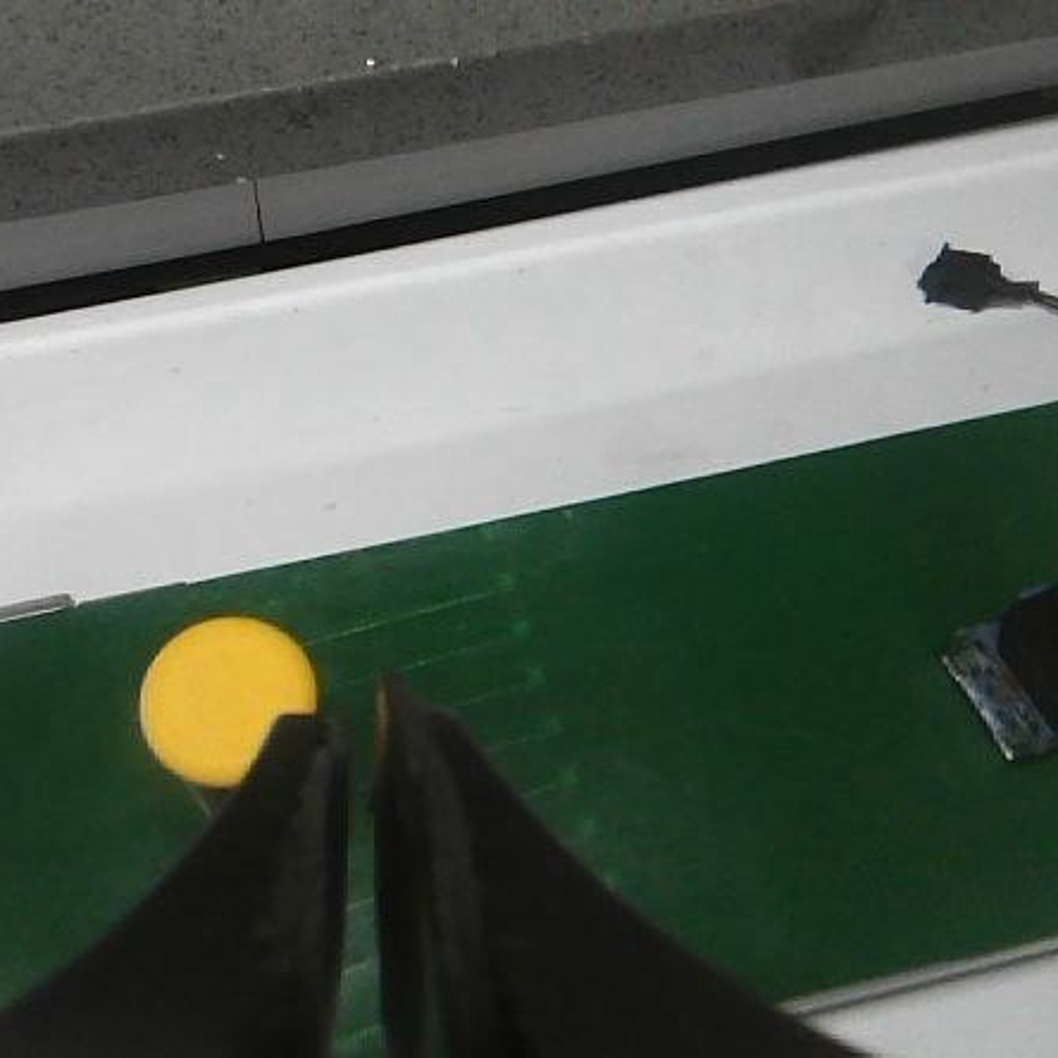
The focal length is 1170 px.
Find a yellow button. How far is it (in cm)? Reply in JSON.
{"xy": [215, 692], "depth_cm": 24.6}
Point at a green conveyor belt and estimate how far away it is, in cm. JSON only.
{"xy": [692, 666], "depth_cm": 33.0}
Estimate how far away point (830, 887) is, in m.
0.30
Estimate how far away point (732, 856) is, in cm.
30.5
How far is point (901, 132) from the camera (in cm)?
51.5
